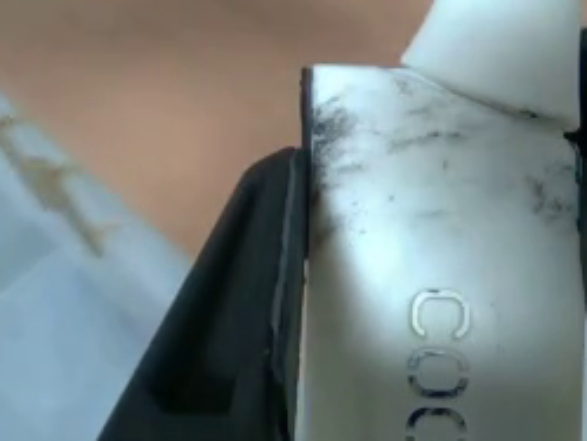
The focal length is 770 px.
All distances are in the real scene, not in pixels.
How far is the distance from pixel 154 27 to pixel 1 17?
14.7cm

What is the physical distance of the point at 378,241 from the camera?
0.129m

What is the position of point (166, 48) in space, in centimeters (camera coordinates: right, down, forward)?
(-10.2, -14.1, 63.8)

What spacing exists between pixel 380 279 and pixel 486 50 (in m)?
0.043

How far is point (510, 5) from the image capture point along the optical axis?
128 millimetres

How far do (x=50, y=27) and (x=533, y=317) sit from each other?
2.084ft

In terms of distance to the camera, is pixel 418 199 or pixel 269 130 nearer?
pixel 418 199

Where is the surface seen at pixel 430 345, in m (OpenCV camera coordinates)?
(0.022, 0.020, 0.124)

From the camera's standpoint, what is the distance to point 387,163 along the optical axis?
0.428ft

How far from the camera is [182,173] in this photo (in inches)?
22.02

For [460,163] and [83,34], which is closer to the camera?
[460,163]

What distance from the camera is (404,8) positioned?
61.2 centimetres

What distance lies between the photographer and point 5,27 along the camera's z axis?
692 millimetres

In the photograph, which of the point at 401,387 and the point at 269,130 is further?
the point at 269,130

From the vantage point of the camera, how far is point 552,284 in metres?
0.124

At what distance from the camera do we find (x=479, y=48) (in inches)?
5.04

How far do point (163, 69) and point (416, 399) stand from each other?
53.7 cm

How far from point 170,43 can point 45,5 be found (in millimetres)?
137

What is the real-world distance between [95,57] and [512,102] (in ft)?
1.859

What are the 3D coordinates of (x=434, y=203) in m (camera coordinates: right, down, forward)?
(0.024, -0.003, 0.128)

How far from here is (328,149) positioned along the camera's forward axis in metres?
0.133
